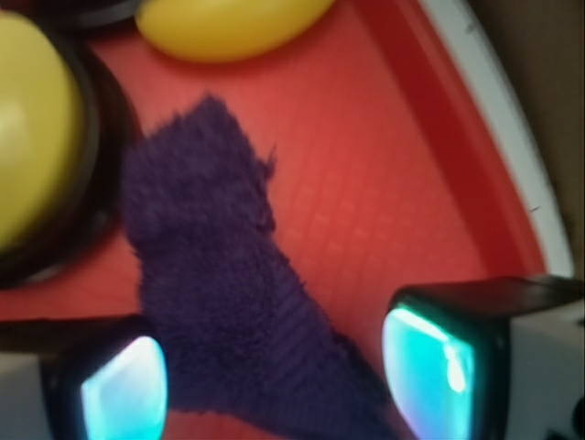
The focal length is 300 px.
In camera coordinates, the surface at column 389, row 186 has a depth of 11.6 cm.
In the comparison between the surface at column 390, row 93 and the surface at column 81, row 307, the closer to the camera is the surface at column 81, row 307.
Measured from the camera, the surface at column 179, row 236 is 9.1 cm away.
